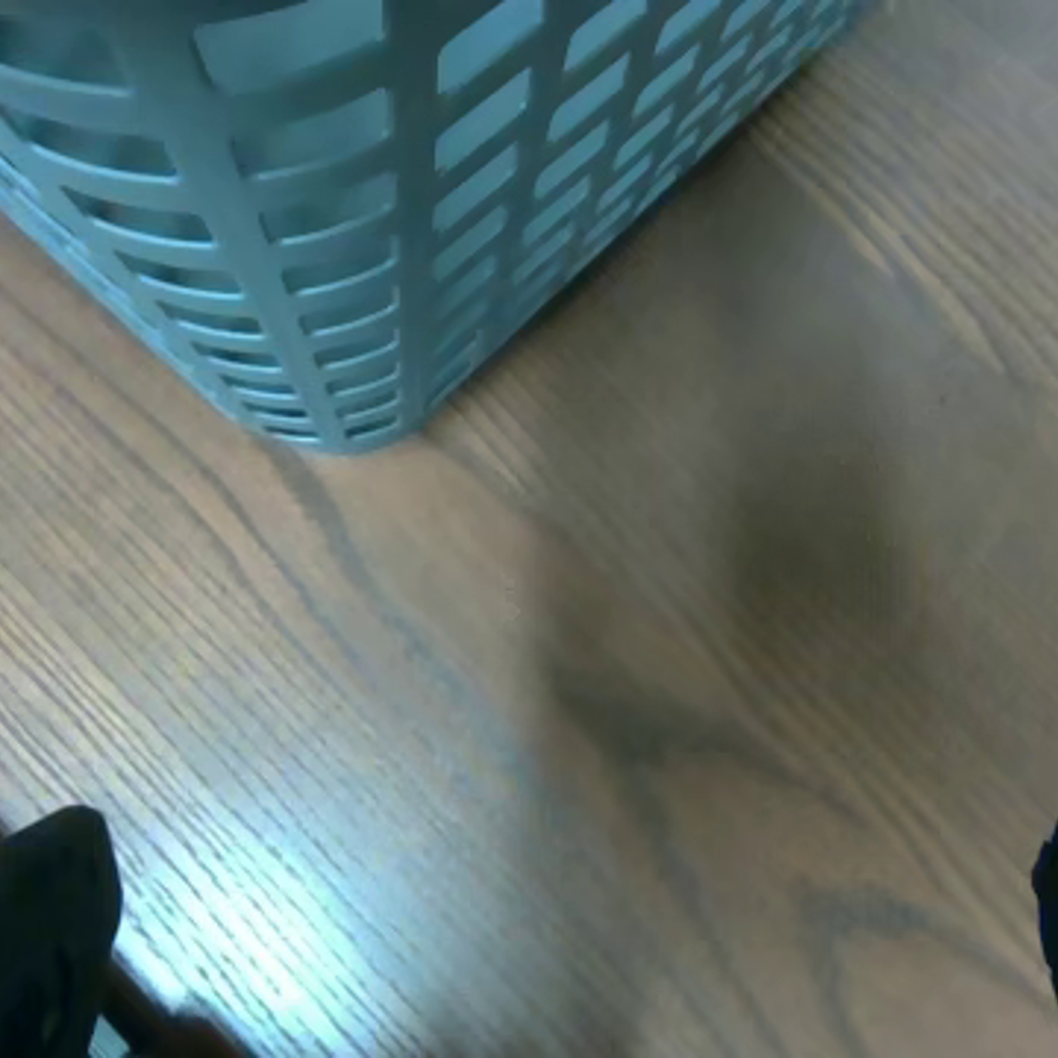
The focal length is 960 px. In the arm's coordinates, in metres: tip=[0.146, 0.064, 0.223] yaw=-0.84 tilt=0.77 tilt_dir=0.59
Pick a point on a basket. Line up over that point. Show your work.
Basket: pixel (318, 177)
Where the gripper would land: (472, 843)
Error right in the picture: about -0.039 m
Error up in the picture: about 0.113 m
Picture right, in the arm's axes = (cos(yaw), sin(yaw)) = (cos(-0.84), sin(-0.84)) = (0.667, -0.745)
Picture up, in the arm's axes = (-sin(yaw), cos(yaw)) = (0.745, 0.667)
Move = error right * picture right + error up * picture up = -0.039 * (0.667, -0.745) + 0.113 * (0.745, 0.667) = (0.058, 0.104) m
Goal = tip + move = (0.146, 0.064) + (0.058, 0.104) = (0.204, 0.168) m
Length of the move = sqrt(0.058^2 + 0.104^2) = 0.119 m
Already lined up (within 0.02 m)? 0.119 >= 0.02, so no
